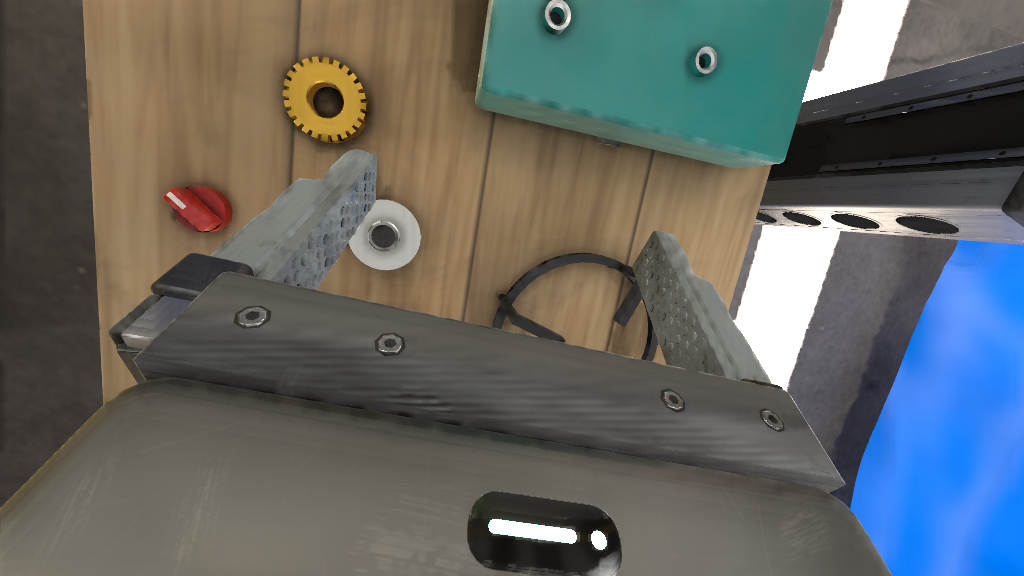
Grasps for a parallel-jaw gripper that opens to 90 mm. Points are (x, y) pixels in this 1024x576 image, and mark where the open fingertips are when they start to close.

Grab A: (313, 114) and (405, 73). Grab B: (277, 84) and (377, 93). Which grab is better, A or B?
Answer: B

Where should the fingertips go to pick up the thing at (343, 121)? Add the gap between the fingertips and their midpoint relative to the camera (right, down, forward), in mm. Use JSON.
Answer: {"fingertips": [[297, 141], [362, 64]], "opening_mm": 81, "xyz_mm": [-147, -149, 299]}

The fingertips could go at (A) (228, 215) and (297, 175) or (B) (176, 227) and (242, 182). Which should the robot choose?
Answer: B

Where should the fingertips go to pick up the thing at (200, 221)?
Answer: [[179, 171], [238, 237]]

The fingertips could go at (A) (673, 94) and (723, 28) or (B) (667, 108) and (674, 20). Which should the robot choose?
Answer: A

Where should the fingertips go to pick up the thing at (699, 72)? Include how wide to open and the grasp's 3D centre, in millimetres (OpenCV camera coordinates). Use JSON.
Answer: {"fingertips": [[692, 36], [707, 91]], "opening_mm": 40, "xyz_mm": [143, -170, 280]}

